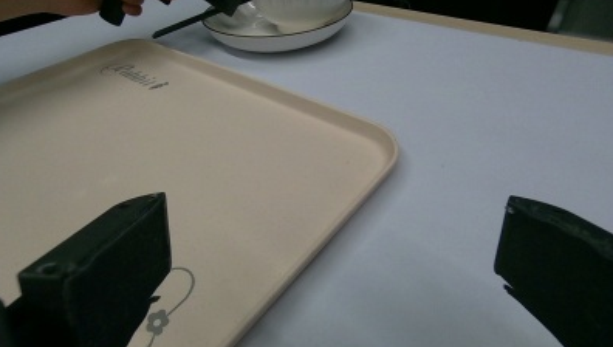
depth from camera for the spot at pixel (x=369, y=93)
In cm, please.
30.3 centimetres
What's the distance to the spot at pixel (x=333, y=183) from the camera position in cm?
22.3 centimetres
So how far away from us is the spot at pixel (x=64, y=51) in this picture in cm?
42.4 centimetres
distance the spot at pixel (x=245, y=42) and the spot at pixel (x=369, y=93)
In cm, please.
14.7 centimetres
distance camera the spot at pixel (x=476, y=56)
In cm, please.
34.1 centimetres
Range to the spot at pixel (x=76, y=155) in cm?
26.2 centimetres
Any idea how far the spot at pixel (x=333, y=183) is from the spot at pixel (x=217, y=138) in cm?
10.4 centimetres
